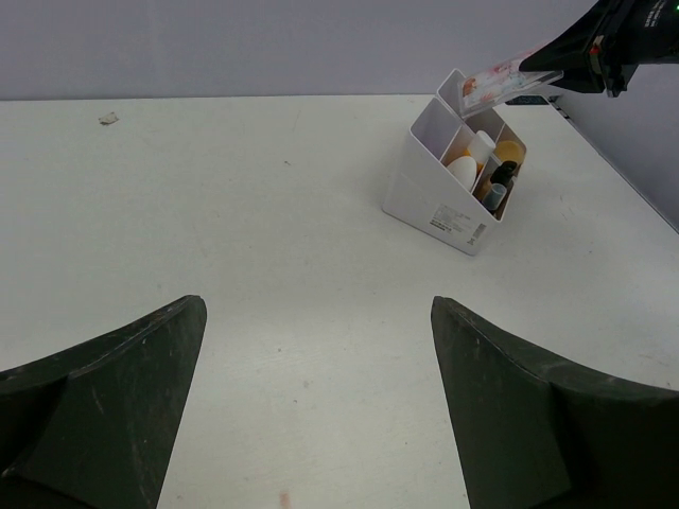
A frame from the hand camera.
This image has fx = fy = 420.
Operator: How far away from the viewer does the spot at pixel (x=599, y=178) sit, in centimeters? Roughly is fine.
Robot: Maybe 72 centimeters.
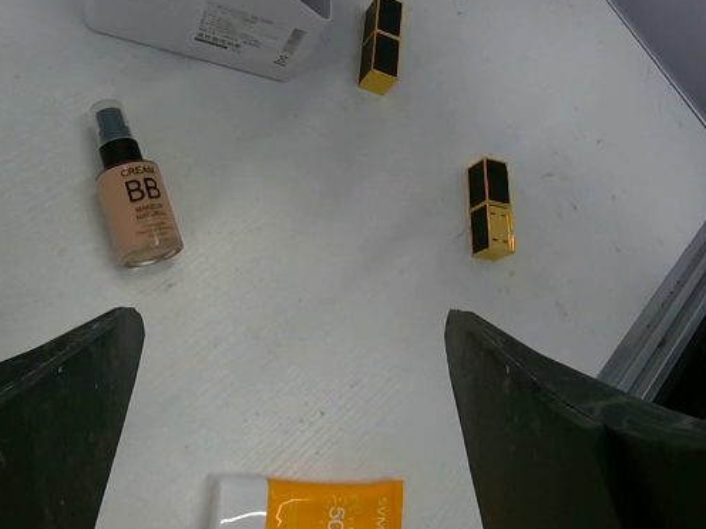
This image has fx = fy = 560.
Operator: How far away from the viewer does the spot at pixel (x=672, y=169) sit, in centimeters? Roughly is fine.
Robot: Maybe 56 centimeters.
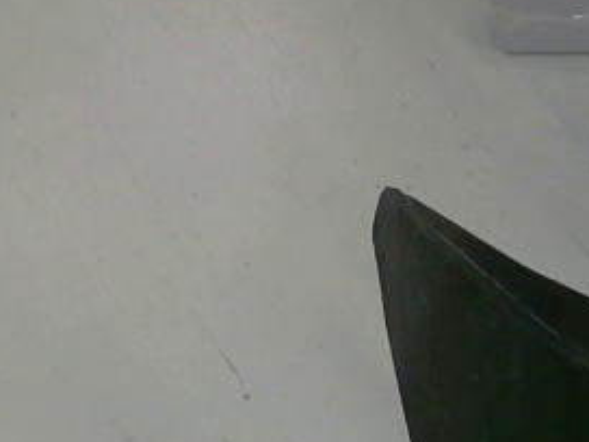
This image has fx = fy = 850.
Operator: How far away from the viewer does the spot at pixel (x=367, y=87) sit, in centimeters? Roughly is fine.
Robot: Maybe 37 centimeters.
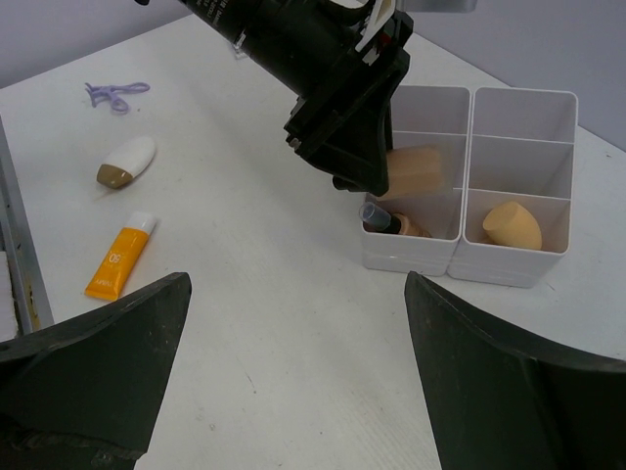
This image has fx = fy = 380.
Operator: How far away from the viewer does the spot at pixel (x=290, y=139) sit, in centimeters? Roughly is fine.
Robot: Maybe 28 centimeters.
